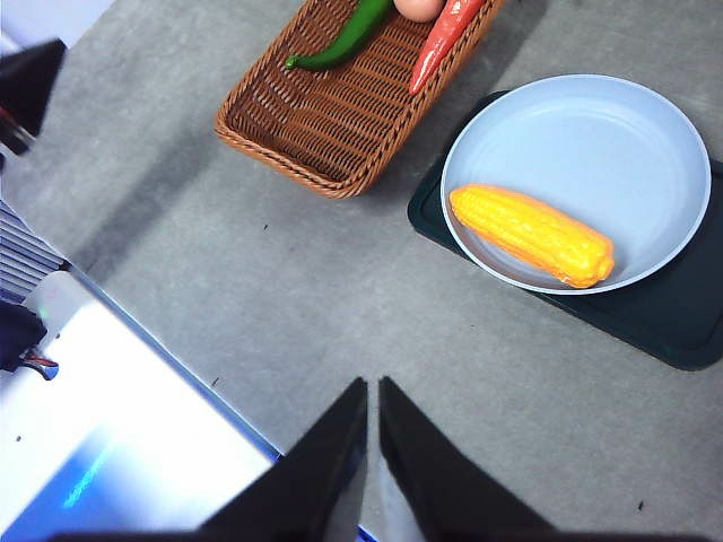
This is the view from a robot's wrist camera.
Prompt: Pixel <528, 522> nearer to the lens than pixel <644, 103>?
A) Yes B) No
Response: A) Yes

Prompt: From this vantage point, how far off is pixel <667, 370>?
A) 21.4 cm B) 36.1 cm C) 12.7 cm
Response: B) 36.1 cm

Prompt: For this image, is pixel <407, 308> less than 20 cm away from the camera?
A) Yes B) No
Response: B) No

